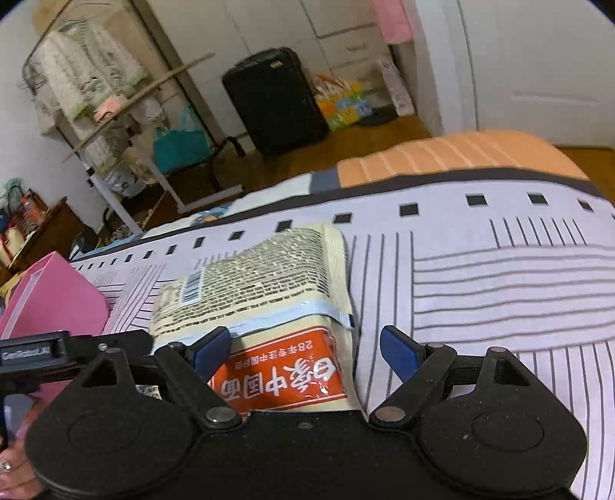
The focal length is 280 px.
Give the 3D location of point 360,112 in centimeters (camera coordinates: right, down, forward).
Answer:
(28.8, -79.5, 129.7)

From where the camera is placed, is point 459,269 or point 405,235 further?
point 405,235

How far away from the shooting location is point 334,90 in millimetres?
1227

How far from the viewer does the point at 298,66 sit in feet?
3.47

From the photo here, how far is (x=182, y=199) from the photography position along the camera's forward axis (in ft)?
4.22

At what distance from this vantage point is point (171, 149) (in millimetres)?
1215

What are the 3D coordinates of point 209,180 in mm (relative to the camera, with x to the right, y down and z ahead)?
(-446, -420, 1268)

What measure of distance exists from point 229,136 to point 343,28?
84.5cm

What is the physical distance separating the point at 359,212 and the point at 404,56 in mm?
1200

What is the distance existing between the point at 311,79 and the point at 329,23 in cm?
33.1

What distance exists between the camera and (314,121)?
1245mm

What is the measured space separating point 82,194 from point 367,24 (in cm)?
192.5

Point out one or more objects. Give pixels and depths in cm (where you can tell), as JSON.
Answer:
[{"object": "orange blanket", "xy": [461, 154], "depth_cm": 22.6}, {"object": "black suitcase", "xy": [273, 100], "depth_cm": 114.3}, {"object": "pink box", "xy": [50, 304]}, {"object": "red-orange label", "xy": [281, 381]}, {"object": "clothes rack", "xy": [140, 95], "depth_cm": 60.6}, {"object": "sheet", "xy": [500, 289], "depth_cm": 13.4}]

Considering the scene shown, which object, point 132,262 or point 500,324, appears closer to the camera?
point 500,324

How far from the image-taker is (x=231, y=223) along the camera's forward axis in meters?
0.29

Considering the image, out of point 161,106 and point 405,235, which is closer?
point 405,235

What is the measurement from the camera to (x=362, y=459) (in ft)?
0.14

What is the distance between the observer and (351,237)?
20.7 cm
